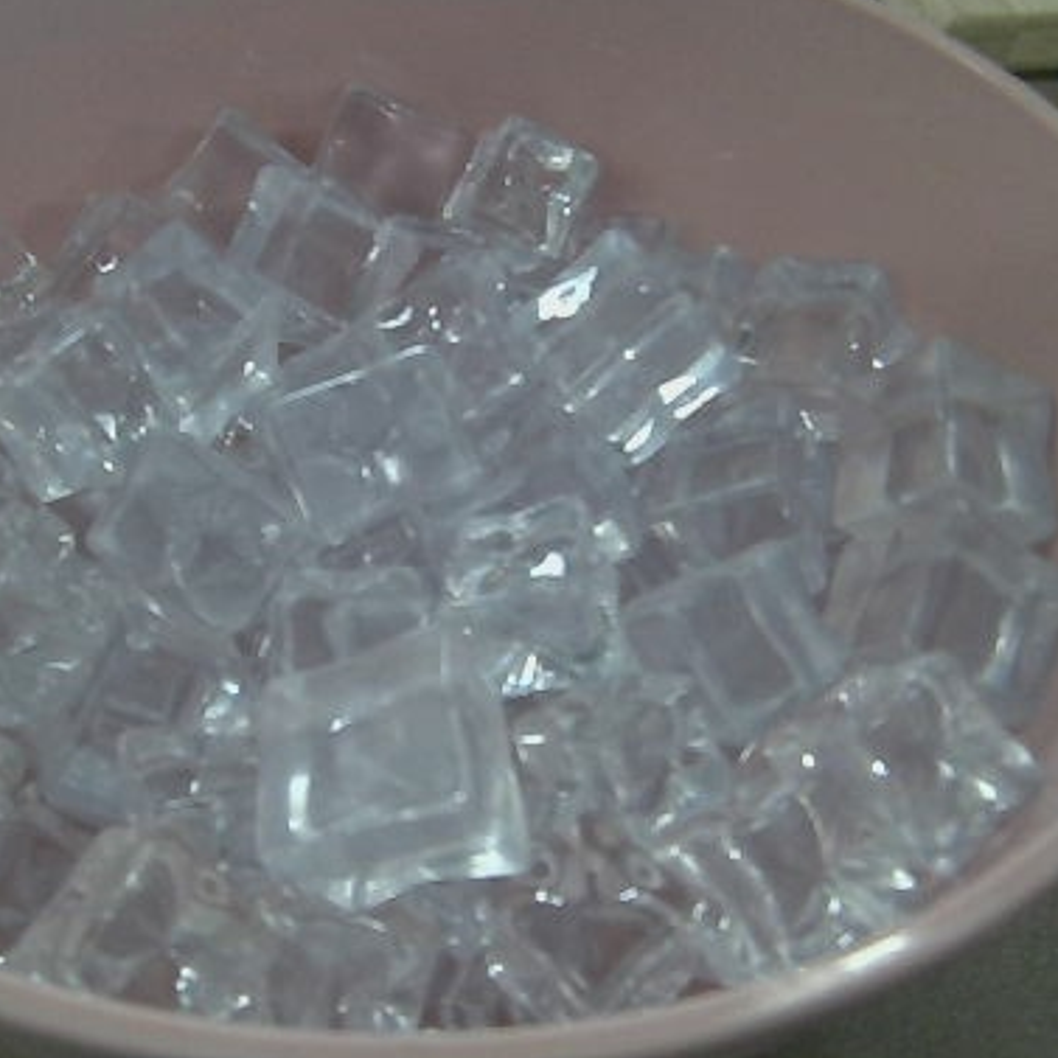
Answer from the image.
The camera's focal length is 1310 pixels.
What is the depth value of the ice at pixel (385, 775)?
5.7 in
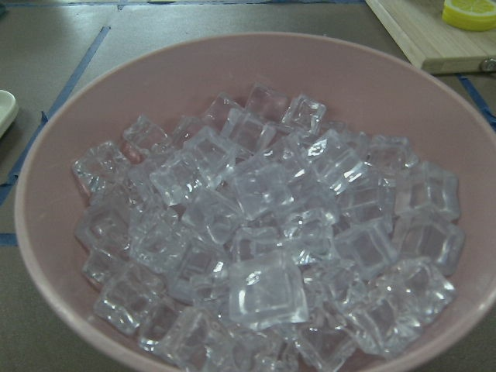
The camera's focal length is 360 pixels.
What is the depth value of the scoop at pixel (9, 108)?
12.6 in
